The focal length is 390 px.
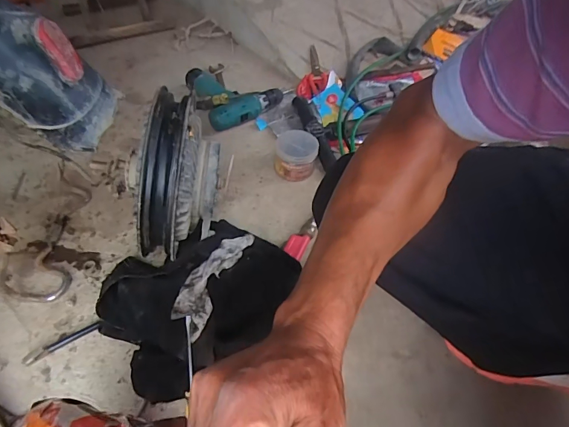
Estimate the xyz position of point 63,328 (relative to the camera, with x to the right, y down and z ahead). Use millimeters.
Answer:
(-348, 180, 591)

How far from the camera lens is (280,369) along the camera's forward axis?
225mm

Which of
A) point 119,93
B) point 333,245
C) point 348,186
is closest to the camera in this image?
point 333,245

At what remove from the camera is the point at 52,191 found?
2.455 ft

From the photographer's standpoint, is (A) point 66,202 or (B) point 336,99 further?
(B) point 336,99

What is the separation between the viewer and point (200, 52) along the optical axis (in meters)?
1.066

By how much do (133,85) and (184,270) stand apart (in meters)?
0.649

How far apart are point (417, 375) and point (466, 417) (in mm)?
81

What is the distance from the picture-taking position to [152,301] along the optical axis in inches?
22.09

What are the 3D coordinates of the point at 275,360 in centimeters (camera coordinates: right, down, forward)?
(-0.6, 8.6, 23.1)

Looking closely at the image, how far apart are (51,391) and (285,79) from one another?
2.770ft

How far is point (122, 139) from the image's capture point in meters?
0.845

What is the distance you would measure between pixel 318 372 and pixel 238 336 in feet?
1.047

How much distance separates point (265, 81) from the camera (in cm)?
103.5

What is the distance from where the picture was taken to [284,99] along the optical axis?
93.3 centimetres

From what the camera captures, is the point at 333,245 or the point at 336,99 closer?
the point at 333,245

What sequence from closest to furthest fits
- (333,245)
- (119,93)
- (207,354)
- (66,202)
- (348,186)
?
(333,245), (348,186), (119,93), (207,354), (66,202)

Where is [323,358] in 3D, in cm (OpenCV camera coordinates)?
(2.4, 9.0, 24.7)

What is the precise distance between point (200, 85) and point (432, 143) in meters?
0.703

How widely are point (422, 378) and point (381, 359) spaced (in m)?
0.065

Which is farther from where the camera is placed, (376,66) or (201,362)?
(376,66)

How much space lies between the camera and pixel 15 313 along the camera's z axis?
61.1 cm

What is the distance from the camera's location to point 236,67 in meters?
1.027
